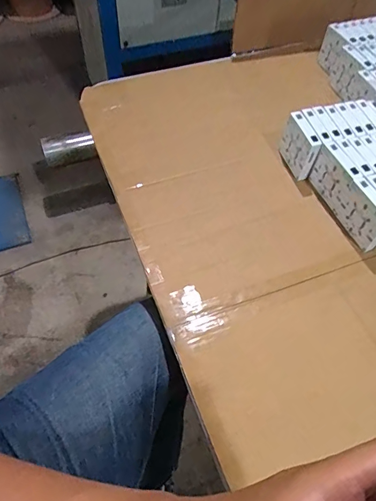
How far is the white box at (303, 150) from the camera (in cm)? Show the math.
Opposite edges: (298, 111), (301, 181)
True size ~ 12.7 cm
Apparent size = sqrt((301 - 298)**2 + (181 - 111)**2) = 70 px
Focal length ~ 400 px
Distance = focal length * true size / apparent size = 400 * 12.7 / 70 = 72.6 cm
